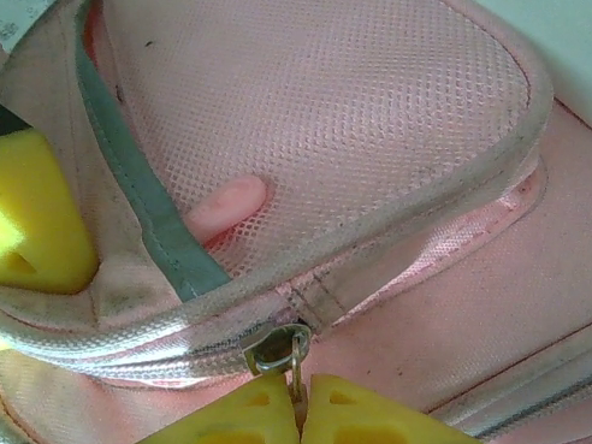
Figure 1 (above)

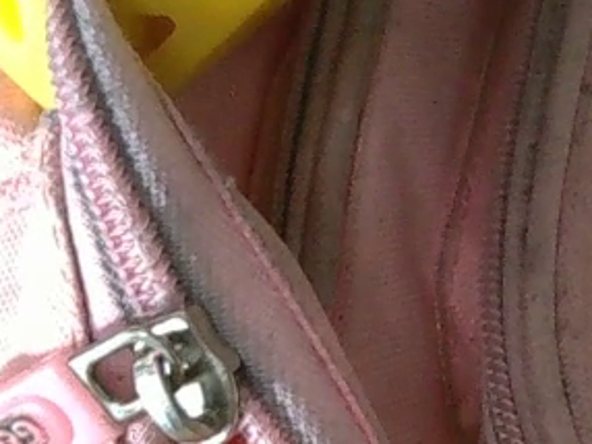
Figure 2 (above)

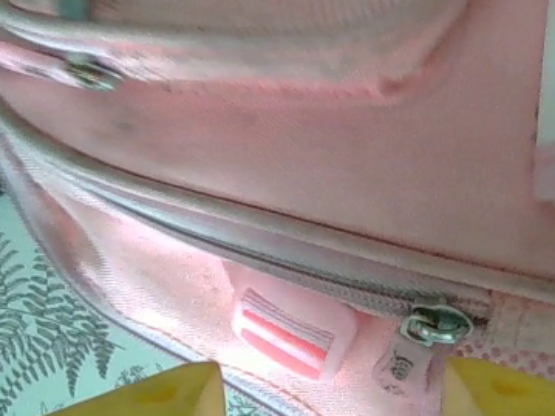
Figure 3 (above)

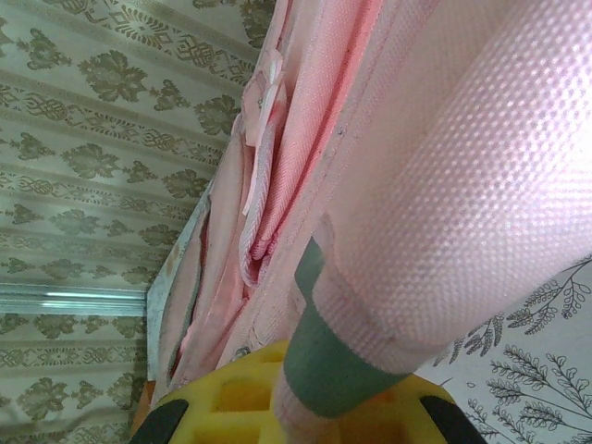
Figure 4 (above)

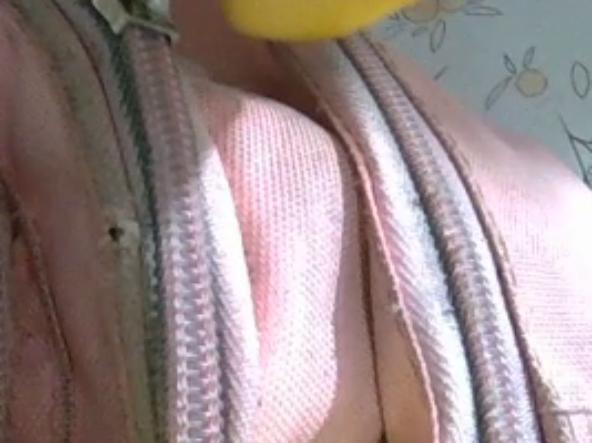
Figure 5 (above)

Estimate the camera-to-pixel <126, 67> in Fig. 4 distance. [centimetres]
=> Looks like 42.0 centimeters.
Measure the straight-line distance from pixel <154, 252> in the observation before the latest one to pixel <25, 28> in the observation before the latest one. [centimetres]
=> About 42.2 centimeters.
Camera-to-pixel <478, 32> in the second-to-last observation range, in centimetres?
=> I'd say 4.1 centimeters.
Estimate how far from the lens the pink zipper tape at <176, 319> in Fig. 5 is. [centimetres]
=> I'd say 8.7 centimeters.
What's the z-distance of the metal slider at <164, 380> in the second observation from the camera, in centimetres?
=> It's 7.4 centimeters away.
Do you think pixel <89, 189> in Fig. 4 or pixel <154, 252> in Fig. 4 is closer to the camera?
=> The closer one is pixel <89, 189> in Fig. 4.
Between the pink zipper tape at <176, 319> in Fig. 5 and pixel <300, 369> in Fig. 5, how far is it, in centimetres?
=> Close to 1.7 centimeters.
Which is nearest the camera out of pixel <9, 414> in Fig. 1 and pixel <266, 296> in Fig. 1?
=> Should be pixel <266, 296> in Fig. 1.
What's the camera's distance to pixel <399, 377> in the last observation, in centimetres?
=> Approximately 10.3 centimeters.
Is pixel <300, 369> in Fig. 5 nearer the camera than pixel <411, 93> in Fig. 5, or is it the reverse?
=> Pixel <300, 369> in Fig. 5.
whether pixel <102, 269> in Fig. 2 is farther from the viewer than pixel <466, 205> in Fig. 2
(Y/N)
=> N
